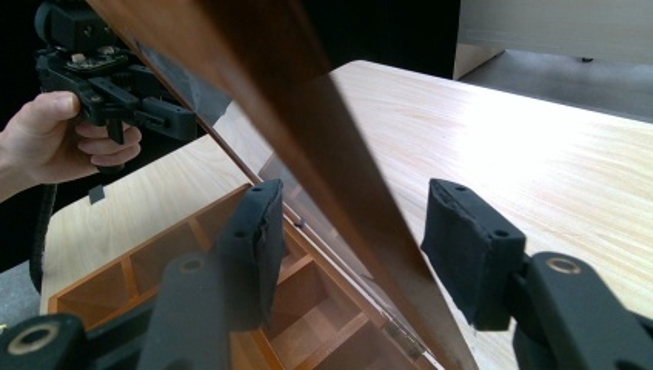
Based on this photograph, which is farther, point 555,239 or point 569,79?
point 569,79

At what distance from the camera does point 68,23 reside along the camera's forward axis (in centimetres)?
25.0

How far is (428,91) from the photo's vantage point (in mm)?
516

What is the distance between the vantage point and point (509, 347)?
0.218 meters

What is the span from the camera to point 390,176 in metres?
0.381

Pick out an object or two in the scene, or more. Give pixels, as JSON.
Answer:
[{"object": "lid", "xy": [254, 63]}]

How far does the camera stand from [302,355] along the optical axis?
24.4 centimetres

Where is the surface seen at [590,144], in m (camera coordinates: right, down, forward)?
(0.276, -0.042, 0.346)

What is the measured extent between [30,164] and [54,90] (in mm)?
82

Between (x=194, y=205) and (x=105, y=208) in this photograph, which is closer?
(x=194, y=205)

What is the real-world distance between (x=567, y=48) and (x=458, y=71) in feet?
1.793

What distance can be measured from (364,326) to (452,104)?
0.370 meters

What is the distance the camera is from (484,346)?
8.78 inches

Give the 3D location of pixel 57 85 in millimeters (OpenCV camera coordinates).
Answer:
(-207, -76, 256)

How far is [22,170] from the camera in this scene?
299 millimetres

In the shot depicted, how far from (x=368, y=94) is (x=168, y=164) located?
13.53 inches

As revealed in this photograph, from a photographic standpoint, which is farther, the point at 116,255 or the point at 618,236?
the point at 116,255

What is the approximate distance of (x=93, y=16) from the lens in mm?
263
